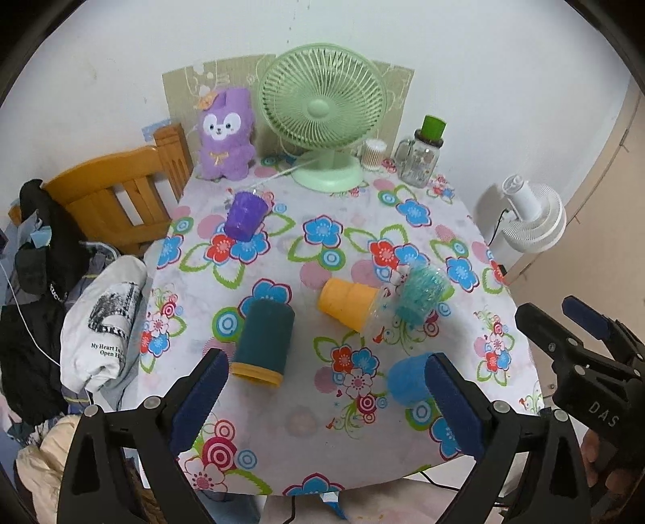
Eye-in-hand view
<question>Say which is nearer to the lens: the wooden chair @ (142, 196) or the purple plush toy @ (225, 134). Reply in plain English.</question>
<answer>In the comparison between the wooden chair @ (142, 196) and the purple plush toy @ (225, 134), the closer to the camera is the purple plush toy.</answer>
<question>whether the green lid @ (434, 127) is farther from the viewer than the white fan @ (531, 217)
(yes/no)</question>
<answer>No.</answer>
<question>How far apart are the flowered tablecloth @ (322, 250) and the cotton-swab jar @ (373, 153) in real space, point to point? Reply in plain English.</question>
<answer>The real-world distance between the flowered tablecloth @ (322, 250) and the cotton-swab jar @ (373, 153) is approximately 31.2 centimeters.</answer>
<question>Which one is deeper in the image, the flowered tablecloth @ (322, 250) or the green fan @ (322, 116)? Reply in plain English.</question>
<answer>Ranking the green fan @ (322, 116) and the flowered tablecloth @ (322, 250) by depth, the farther comes out as the flowered tablecloth.</answer>
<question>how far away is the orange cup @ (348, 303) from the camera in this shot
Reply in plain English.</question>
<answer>The orange cup @ (348, 303) appears at a camera distance of 32.4 centimeters.</answer>
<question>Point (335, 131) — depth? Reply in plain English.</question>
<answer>The estimated depth of point (335, 131) from the camera is 36.3 centimeters.</answer>
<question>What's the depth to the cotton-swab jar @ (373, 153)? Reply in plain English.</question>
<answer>In camera coordinates, the cotton-swab jar @ (373, 153) has a depth of 55.1 centimeters.</answer>
